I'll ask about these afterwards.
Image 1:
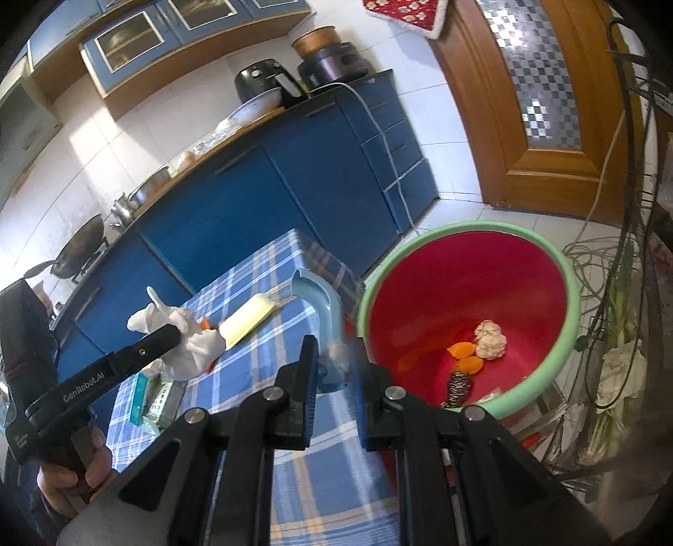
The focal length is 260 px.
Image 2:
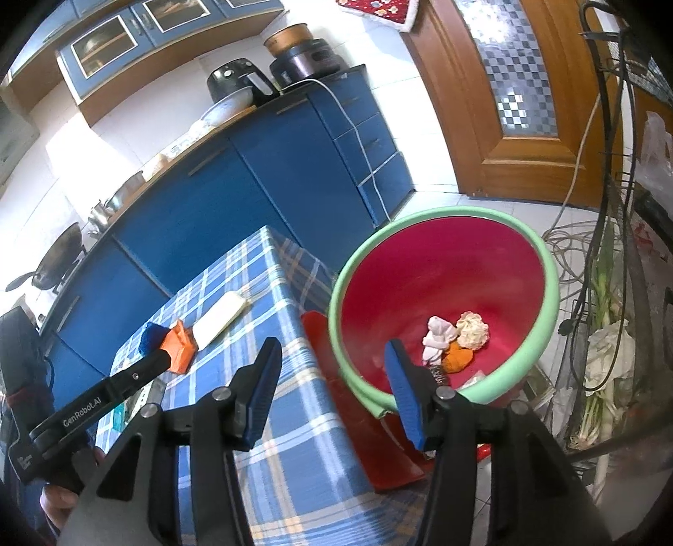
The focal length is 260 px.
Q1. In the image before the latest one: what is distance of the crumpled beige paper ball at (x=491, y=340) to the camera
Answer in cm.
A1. Somewhere near 37.1 cm.

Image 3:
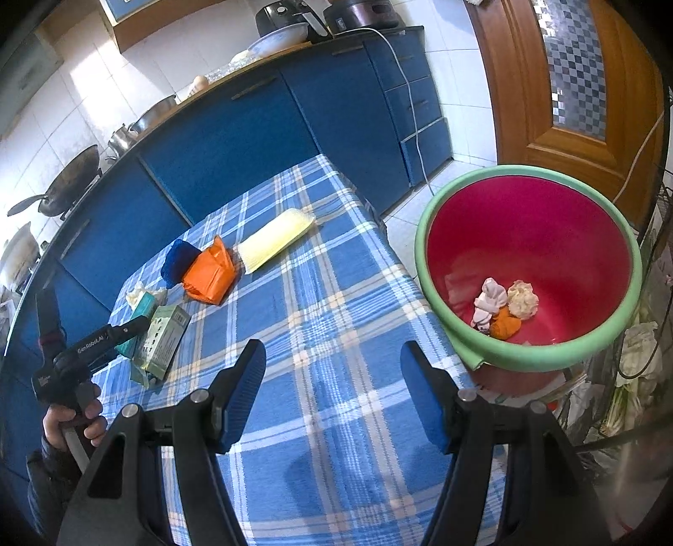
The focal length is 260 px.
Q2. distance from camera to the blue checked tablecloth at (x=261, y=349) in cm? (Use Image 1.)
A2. The blue checked tablecloth at (x=261, y=349) sits about 29.2 cm away.

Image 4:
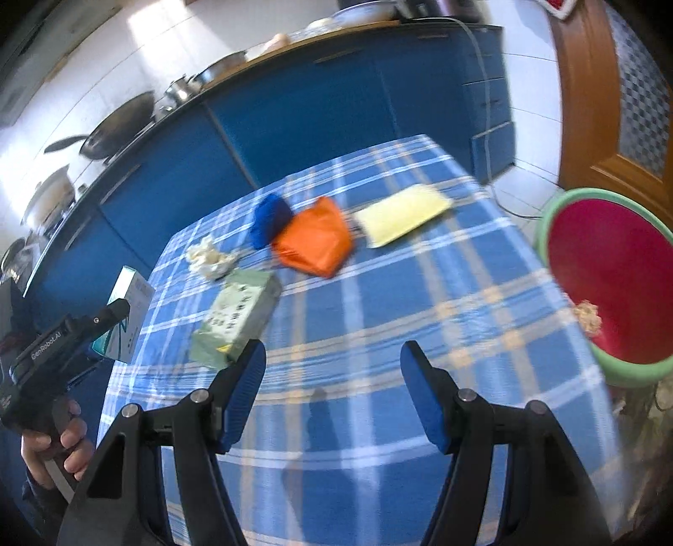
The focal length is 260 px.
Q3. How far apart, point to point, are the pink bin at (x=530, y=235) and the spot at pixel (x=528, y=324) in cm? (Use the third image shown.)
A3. ~15.4 cm

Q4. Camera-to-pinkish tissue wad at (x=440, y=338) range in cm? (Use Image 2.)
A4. I'd estimate 41.0 cm.

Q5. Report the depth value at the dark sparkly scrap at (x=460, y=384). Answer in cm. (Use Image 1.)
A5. I'd say 36.4 cm.

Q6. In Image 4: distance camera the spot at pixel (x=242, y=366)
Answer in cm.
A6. Close to 9.2 cm.

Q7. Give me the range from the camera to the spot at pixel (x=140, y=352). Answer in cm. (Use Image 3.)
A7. The camera is 22.6 cm from the spot at pixel (x=140, y=352).

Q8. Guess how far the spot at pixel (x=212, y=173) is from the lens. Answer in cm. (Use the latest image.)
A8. Looks like 55.7 cm.

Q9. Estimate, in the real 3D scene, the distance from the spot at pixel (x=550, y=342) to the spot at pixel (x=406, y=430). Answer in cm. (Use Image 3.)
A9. The distance is about 35.6 cm.

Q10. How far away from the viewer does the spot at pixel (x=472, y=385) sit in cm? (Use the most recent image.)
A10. Approximately 12.9 cm.

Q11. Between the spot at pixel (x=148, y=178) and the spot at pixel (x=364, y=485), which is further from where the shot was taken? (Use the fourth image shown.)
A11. I'd go with the spot at pixel (x=148, y=178).

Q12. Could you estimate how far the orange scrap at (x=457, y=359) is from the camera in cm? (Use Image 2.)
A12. It's roughly 38.5 cm from the lens.

